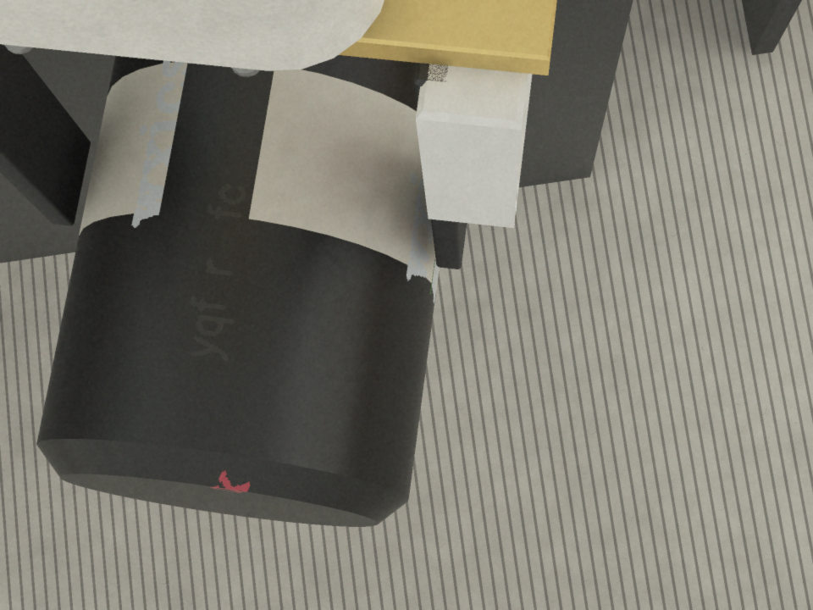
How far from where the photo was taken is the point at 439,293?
121.9 cm

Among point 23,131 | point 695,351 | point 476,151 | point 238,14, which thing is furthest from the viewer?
point 695,351

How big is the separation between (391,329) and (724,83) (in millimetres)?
1032

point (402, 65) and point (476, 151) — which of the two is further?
point (402, 65)

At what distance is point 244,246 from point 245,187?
0.49 inches

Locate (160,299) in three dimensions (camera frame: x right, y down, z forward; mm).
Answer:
(-49, -1, 258)

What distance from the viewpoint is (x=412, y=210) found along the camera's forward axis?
10.97 inches

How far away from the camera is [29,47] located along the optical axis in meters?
0.191

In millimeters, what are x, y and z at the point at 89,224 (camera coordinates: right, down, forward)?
(-68, -17, 279)

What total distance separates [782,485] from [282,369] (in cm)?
99.1

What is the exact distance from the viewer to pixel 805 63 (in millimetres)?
1232

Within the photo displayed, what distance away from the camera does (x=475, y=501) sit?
1.183 meters

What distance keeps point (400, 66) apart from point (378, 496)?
91 millimetres

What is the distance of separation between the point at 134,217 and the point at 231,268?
25mm

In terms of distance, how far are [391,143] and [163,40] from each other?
103 millimetres

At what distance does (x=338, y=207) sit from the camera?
0.265 meters

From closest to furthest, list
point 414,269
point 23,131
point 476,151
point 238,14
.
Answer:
point 238,14
point 476,151
point 23,131
point 414,269

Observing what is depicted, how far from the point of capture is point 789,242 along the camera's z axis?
120.3 centimetres

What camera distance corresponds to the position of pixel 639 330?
119.9 centimetres

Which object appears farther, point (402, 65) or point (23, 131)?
point (402, 65)

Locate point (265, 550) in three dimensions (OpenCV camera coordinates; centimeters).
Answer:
(-12.8, 22.3, 118.9)

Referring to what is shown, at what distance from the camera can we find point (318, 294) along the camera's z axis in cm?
26.0
